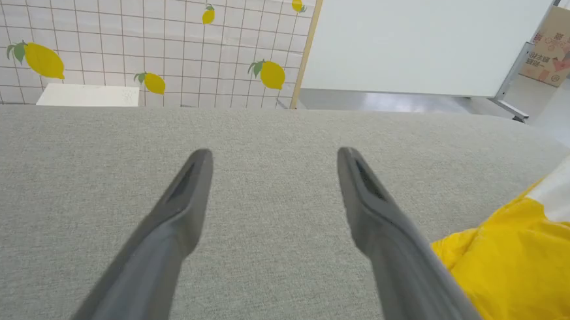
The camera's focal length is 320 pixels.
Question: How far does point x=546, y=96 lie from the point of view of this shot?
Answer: 216.3 centimeters or so.

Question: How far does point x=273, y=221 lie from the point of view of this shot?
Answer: 26.3 centimeters or so.

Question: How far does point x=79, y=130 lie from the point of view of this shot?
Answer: 31.1 centimeters or so.

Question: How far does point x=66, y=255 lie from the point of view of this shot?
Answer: 20.2 centimeters or so.

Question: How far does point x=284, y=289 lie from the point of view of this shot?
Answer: 22.0 centimeters or so.

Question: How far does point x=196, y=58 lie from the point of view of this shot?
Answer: 83.0 centimeters or so.

